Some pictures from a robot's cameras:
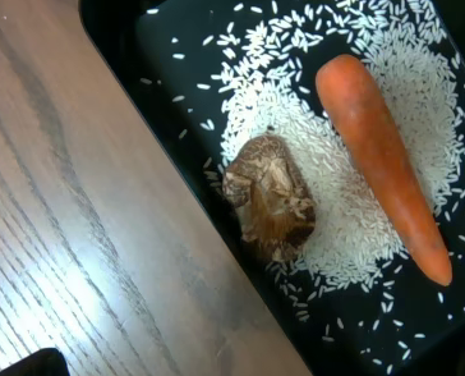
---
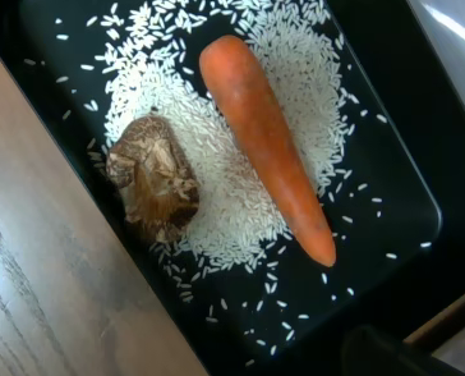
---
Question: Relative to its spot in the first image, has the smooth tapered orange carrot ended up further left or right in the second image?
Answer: left

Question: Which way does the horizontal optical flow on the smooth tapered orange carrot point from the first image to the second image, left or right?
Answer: left

